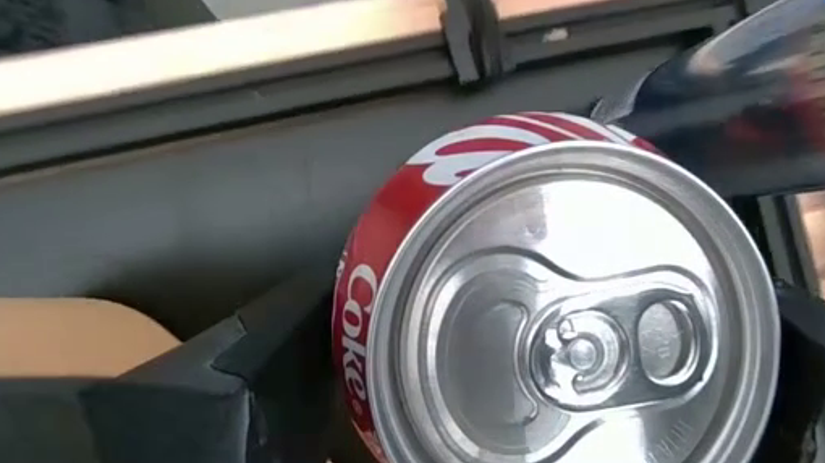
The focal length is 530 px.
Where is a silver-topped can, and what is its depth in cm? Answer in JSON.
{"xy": [557, 316], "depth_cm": 6.6}
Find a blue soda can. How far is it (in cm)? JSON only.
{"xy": [809, 102], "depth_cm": 11.2}
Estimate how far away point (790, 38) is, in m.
0.117
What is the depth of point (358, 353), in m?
0.072
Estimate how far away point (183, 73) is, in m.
0.206
